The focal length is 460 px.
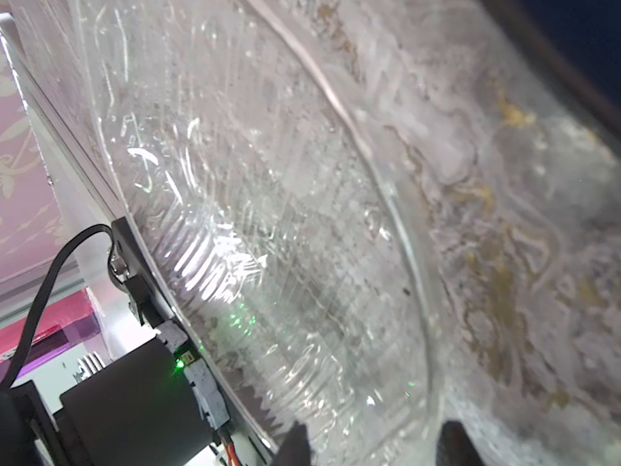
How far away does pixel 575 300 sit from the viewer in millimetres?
70

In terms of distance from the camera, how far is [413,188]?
89mm

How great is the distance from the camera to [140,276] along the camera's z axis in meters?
0.29

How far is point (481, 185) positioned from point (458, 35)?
0.02m

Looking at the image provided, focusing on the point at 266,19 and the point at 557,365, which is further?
the point at 266,19

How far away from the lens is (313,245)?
0.13 metres

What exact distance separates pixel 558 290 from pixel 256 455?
208 mm

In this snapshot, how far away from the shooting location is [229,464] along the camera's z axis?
0.923ft

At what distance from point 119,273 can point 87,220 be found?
0.13 meters

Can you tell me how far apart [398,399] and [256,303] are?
72 millimetres

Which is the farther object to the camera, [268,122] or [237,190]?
[237,190]

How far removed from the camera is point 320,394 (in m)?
0.16

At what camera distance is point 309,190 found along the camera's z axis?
120 mm

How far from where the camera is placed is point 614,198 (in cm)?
5.8

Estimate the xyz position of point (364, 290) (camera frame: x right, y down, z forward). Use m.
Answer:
(0.015, 0.013, 0.119)

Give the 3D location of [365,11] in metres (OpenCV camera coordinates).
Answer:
(0.010, -0.037, 0.079)

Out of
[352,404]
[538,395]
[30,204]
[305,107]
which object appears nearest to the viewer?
[538,395]

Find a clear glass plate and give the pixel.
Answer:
[254,186]
